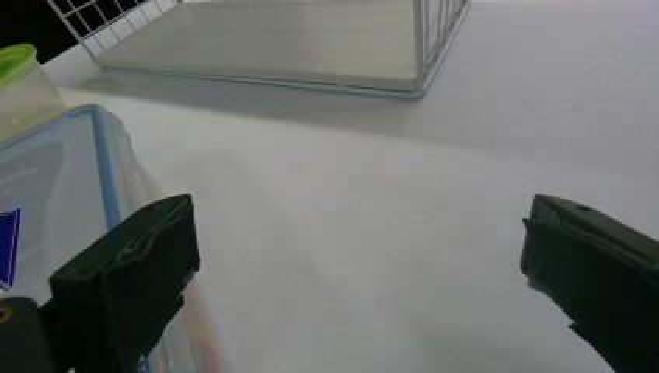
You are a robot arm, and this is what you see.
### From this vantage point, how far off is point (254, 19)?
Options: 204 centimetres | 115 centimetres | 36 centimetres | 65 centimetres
36 centimetres

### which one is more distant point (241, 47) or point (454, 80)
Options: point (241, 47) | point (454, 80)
point (241, 47)

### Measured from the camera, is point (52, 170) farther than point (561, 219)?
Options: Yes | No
Yes

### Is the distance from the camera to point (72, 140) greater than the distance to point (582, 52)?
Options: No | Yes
No

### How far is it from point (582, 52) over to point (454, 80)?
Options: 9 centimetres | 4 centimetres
9 centimetres

